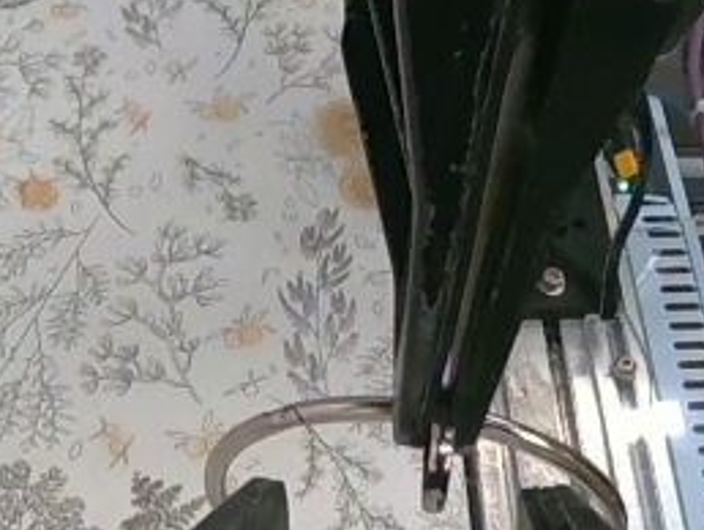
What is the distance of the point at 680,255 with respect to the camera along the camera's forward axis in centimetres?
53.3

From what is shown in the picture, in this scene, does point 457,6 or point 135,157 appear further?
point 135,157

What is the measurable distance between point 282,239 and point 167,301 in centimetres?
6.5

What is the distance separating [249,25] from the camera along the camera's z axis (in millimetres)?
615

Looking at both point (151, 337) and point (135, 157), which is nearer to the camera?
point (151, 337)

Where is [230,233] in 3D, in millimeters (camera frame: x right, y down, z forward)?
(-59, -14, 532)

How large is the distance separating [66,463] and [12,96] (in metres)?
0.217

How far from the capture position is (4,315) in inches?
19.69

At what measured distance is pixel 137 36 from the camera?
0.607 metres

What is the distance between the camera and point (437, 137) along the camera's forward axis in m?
0.142

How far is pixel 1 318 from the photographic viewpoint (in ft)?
1.638

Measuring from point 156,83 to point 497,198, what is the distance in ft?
1.532

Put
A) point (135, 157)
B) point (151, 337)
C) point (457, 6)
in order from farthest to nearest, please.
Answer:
point (135, 157) → point (151, 337) → point (457, 6)

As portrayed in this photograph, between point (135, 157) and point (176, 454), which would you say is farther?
point (135, 157)

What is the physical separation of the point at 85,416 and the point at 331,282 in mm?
130

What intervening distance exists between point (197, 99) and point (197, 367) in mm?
164

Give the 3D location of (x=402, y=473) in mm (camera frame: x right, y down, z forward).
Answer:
(22, 92, 460)

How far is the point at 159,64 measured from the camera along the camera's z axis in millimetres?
595

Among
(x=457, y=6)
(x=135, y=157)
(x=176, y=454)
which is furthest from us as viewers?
(x=135, y=157)

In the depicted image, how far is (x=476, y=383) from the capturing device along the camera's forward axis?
15.6 cm

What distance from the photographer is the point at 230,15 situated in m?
0.619

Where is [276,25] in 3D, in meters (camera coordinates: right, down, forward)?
(-0.041, -0.133, 0.616)
